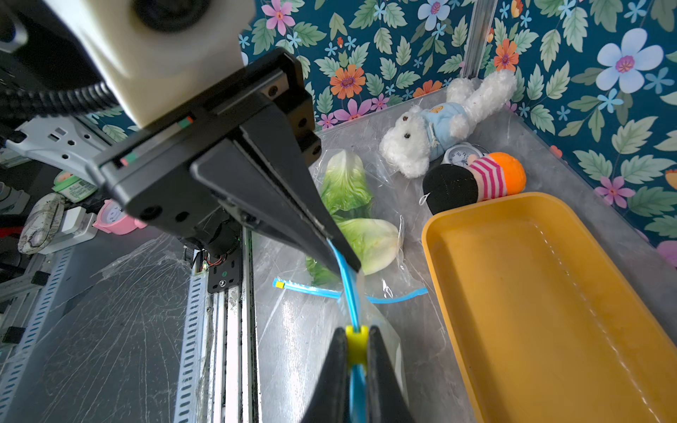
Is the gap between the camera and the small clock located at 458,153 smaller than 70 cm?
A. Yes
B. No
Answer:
A
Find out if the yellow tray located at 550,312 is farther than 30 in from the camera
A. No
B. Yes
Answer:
A
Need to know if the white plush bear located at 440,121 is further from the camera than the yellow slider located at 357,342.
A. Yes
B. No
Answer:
A
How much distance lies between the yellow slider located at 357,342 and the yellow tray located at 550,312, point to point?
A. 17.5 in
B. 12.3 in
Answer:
A
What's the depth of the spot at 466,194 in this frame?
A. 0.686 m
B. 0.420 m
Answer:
B
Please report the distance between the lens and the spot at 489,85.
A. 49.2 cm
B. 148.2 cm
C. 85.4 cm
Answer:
A
